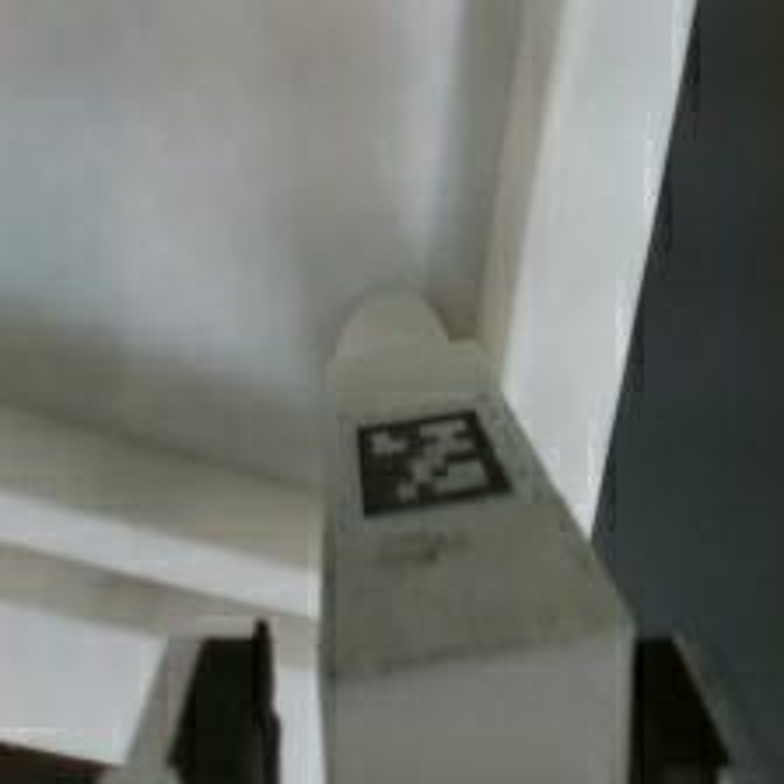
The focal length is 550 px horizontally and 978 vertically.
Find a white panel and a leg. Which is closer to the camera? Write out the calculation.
White panel: at (194, 246), depth ≈ 13.2 cm
Leg: at (439, 526), depth ≈ 7.2 cm
Comparison: 7.2 < 13.2
Closer: leg
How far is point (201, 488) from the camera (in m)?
0.13
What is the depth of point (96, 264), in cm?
13.1
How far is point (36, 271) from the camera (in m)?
0.13
